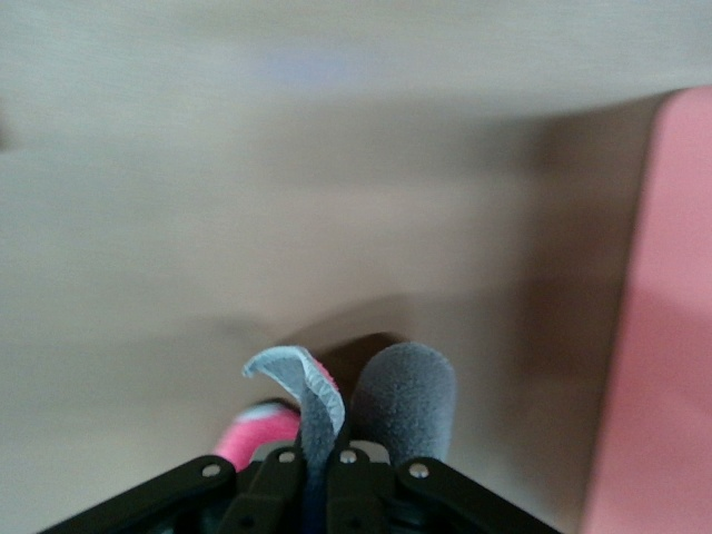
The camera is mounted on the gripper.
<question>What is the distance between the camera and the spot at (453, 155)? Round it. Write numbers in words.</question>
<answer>Seven inches.</answer>
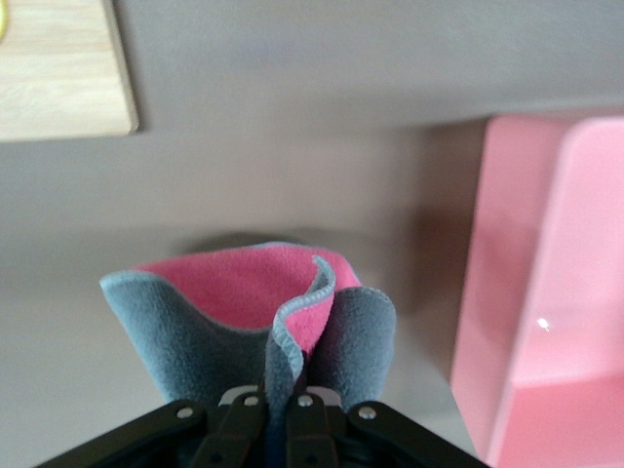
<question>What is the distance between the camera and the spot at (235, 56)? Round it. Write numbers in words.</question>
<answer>Ten inches.</answer>
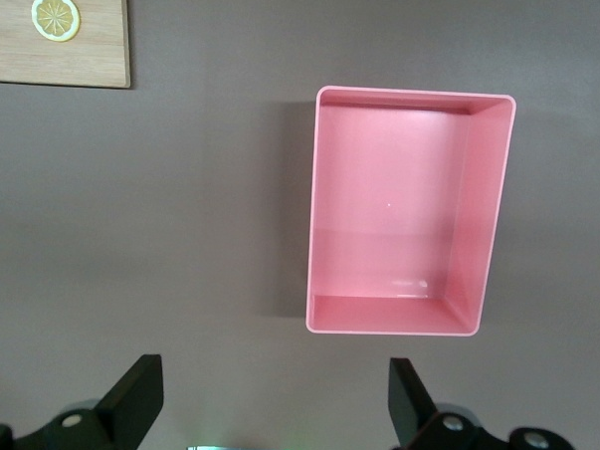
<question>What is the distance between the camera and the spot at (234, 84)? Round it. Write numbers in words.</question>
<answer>Twenty-one inches.</answer>
